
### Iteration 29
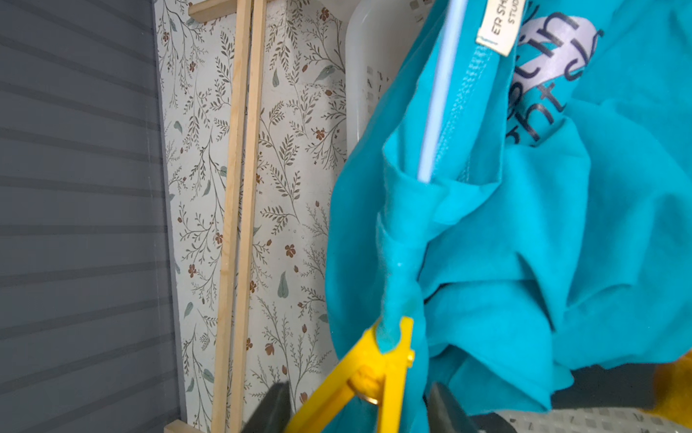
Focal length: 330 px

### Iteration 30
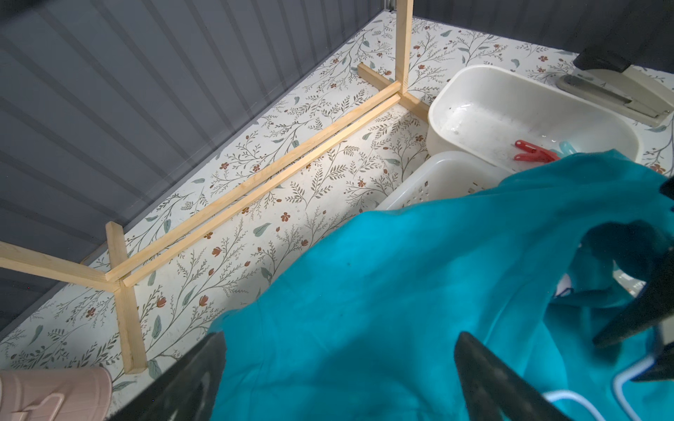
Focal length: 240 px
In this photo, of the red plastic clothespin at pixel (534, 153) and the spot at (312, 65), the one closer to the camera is the red plastic clothespin at pixel (534, 153).
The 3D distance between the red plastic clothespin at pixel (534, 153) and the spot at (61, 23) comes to 681 millimetres.
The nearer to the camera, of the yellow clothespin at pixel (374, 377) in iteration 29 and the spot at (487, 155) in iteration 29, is the yellow clothespin at pixel (374, 377) in iteration 29.
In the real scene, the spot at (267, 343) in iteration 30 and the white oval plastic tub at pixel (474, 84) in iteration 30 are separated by 454 millimetres, point to point.
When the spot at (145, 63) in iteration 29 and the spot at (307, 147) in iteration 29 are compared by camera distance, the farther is the spot at (145, 63) in iteration 29.
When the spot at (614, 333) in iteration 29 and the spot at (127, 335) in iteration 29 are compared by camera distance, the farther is the spot at (127, 335) in iteration 29.
